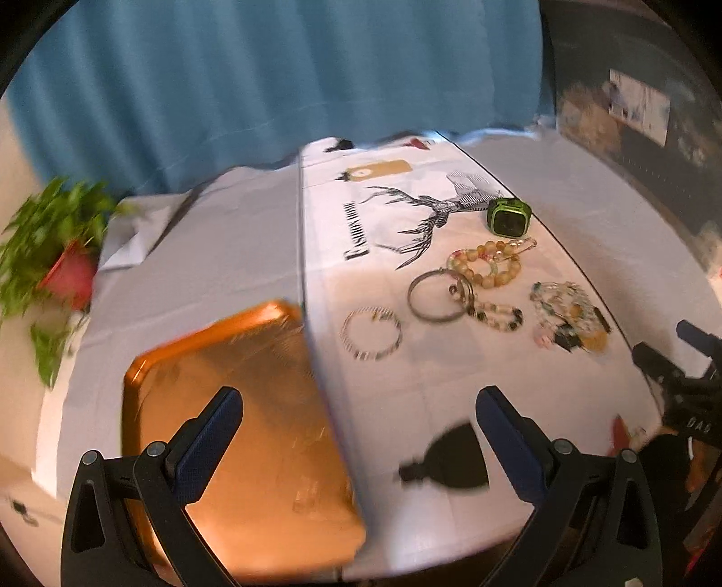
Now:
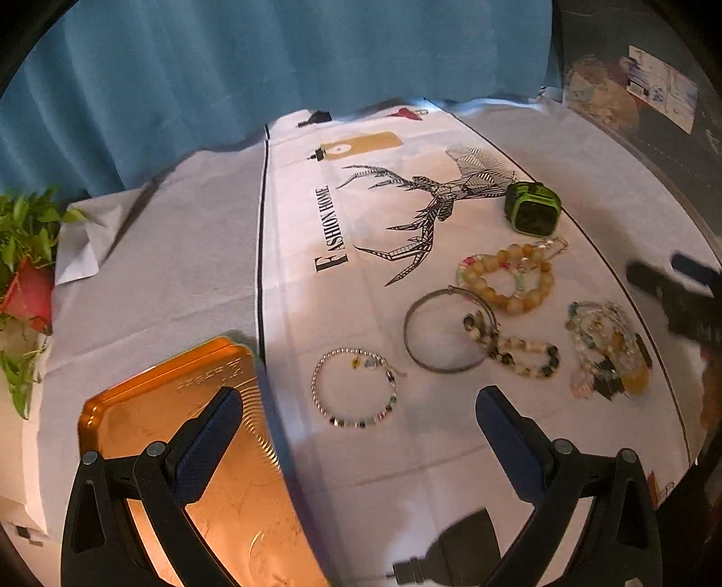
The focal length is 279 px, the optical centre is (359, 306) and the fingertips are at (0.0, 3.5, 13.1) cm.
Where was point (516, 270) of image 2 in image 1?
[491, 260]
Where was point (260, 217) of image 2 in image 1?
[298, 221]
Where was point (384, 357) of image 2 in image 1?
[394, 313]
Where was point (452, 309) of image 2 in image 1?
[442, 282]
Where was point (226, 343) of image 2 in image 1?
[275, 306]
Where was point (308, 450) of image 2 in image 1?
[338, 375]
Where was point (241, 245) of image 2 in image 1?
[283, 241]
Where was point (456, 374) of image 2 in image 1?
[444, 324]
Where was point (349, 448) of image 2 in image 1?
[368, 371]
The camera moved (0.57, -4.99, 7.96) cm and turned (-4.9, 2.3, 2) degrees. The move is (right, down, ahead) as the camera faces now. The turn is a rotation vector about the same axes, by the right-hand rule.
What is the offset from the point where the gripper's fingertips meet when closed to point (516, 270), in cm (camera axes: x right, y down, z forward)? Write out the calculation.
In image 1: (491, 260)
Lens distortion: large, but it mostly cancels out here
Without the rotation = (491, 260) rotated by (4.9, -2.3, -2) degrees = (478, 232)
Shift in x = 478 − 516 = -38 px
Pixels from centre = 478 − 359 = 119 px
Depth = (focal length × move right − pixels from centre × move ahead) / shift = (279 × 0.57 − 119 × 7.96) / (-38) = (159.03 − 947.24) / (-38) = -788.21 / (-38) = 20.7 cm
Right of the camera ≈ 13.3 cm
Down from the camera ≈ -3.0 cm
From the fingertips = (right, down, depth) − fingertips = (13.3, -3.0, 20.7) − (0.0, 3.5, 13.1) = (13.3, -6.5, 7.6) cm
Is that point where the fingertips would close? no
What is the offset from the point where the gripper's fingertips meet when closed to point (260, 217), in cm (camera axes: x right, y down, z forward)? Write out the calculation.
In image 1: (298, 221)
Lens distortion: too large to triangulate
Estimated depth ≈ 28.7 cm
Right of the camera ≈ -11.1 cm
Down from the camera ≈ -10.0 cm
From the fingertips = (right, down, depth) − fingertips = (-11.1, -10.0, 28.7) − (0.0, 3.5, 13.1) = (-11.1, -13.5, 15.6) cm
Is that point where the fingertips would close? no
